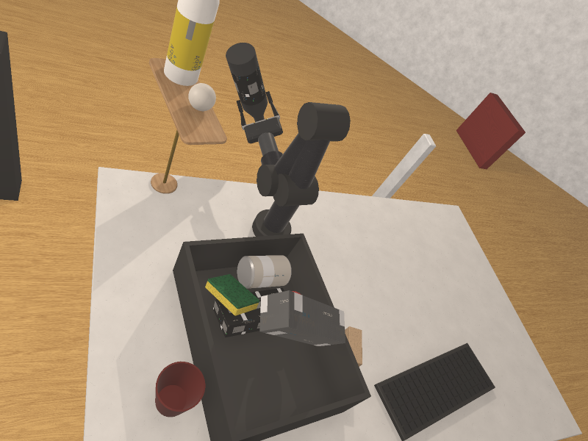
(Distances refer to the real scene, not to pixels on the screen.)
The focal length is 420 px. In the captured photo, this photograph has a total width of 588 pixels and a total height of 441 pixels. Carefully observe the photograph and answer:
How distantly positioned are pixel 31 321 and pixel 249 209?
906 millimetres

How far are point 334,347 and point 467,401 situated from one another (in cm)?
41.4

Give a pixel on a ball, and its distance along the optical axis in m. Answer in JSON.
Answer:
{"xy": [202, 97], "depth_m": 0.866}

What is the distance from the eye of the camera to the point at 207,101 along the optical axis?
0.873 metres

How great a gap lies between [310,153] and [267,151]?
0.596 ft

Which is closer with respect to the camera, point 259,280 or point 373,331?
point 259,280

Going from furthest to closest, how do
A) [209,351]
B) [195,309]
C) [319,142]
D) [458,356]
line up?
[458,356]
[319,142]
[195,309]
[209,351]

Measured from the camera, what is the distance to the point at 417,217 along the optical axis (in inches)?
58.19

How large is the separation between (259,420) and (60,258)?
1162mm

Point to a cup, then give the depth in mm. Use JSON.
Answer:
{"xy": [178, 389], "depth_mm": 828}

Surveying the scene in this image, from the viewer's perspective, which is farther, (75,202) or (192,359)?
(75,202)

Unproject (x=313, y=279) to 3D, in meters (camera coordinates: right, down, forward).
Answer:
(0.046, 0.140, 1.000)

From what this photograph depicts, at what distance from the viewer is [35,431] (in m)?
1.282

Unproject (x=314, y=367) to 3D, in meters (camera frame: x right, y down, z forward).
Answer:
(0.046, 0.337, 0.973)

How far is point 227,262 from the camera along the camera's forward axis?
1.019m

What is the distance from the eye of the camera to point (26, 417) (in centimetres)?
129.4

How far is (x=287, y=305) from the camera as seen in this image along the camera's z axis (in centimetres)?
76.2

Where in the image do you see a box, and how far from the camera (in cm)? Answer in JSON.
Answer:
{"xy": [301, 319], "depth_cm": 78.1}

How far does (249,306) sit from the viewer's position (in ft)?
3.000

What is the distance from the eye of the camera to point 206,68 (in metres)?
2.747

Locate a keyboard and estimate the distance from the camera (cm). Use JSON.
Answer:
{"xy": [433, 390], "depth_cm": 104.8}
